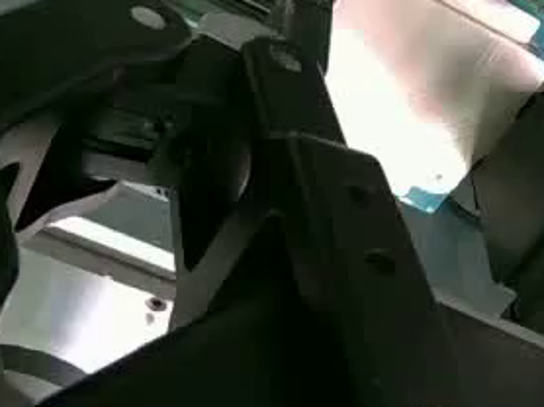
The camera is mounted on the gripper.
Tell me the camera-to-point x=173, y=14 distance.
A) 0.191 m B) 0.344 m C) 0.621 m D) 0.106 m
D) 0.106 m

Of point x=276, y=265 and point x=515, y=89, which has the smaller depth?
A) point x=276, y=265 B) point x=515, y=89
A) point x=276, y=265

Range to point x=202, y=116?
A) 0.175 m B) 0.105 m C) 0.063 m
B) 0.105 m

